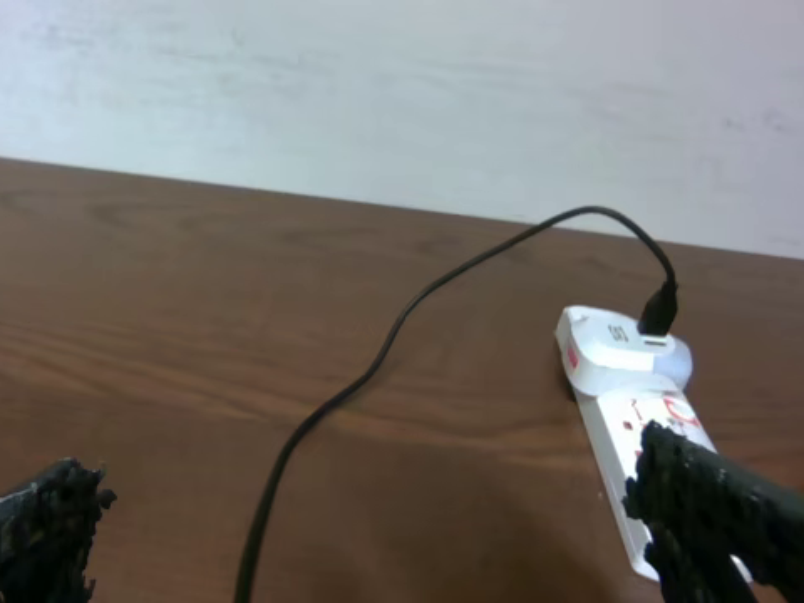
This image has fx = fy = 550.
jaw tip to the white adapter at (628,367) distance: 0.276 m
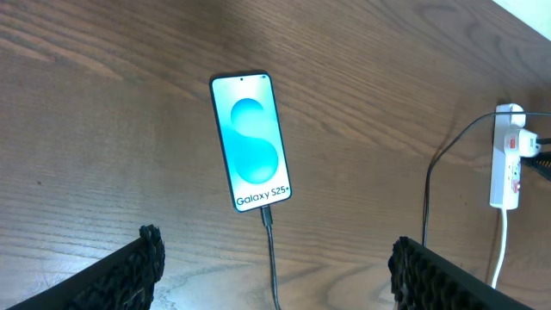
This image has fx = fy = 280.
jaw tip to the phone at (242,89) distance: 0.258 m
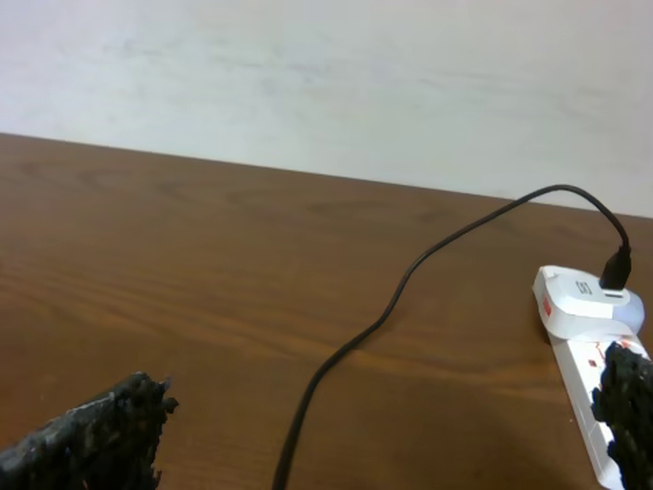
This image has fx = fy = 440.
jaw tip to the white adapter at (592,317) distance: 0.277 m
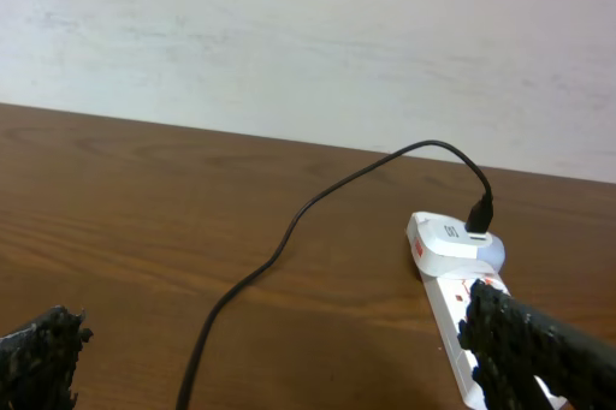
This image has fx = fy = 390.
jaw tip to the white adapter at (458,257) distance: 0.277 m
